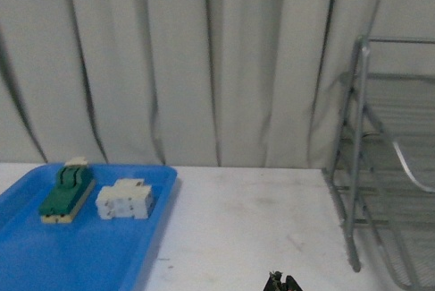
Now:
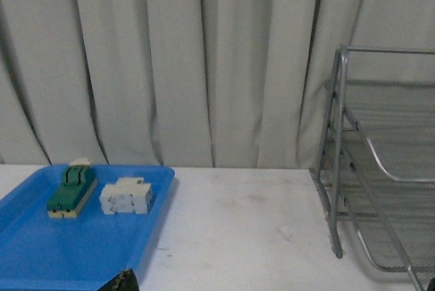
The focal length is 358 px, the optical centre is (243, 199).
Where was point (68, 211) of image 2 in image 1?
[62, 216]
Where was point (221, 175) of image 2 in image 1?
[226, 175]
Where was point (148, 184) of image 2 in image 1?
[148, 187]
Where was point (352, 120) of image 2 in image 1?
[374, 120]
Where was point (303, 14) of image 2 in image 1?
[318, 1]
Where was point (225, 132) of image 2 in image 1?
[231, 130]
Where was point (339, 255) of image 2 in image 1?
[357, 269]
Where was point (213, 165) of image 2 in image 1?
[219, 164]
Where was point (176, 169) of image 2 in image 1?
[178, 169]
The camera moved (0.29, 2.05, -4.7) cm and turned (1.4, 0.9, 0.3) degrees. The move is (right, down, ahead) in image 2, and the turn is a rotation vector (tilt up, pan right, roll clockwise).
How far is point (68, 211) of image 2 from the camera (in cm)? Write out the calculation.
Same point in image 1: (62, 216)
Lens distortion: small
With the camera's turn undone = (62, 216) rotated by (-1.4, -0.9, -0.3) degrees = (55, 226)
Parallax in y = 226 - 211 = 15 px
Pixels from centre = 226 - 199 = 27 px
Depth = (focal length * move down - pixels from centre * move ahead) / parallax = (358 * 2.05 - 27 * (-4.7)) / 15 = (733.9 - (-126.9)) / 15 = 860.8 / 15 = 57.4 cm
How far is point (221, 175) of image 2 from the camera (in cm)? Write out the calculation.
Same point in image 1: (226, 175)
Lens distortion: small
With the camera's turn undone = (226, 175) rotated by (-1.4, -0.9, -0.3) degrees = (220, 184)
Parallax in y = 184 - 175 = 9 px, too small to triangulate
Estimated depth: about 73.5 cm
